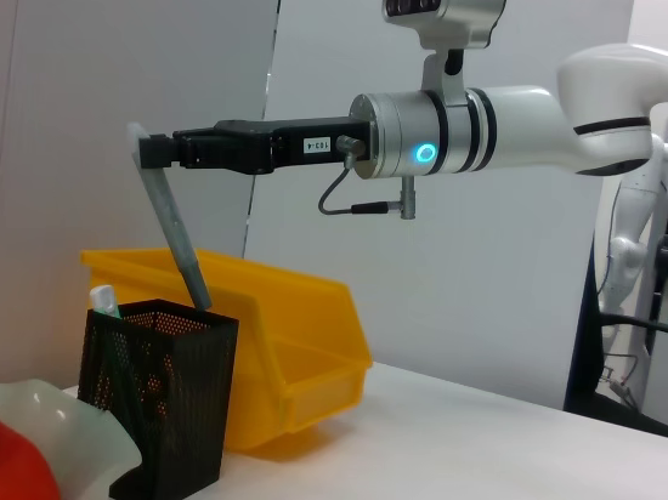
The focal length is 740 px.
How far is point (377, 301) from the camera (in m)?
0.884
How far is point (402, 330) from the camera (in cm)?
87.6
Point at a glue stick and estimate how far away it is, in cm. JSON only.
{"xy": [106, 301], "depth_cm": 46.6}
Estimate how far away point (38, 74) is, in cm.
59.6
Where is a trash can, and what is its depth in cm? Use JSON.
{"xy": [292, 336], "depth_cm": 65.2}
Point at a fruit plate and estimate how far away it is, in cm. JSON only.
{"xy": [91, 443], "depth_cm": 41.9}
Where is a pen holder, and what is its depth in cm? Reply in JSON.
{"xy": [160, 397], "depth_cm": 43.7}
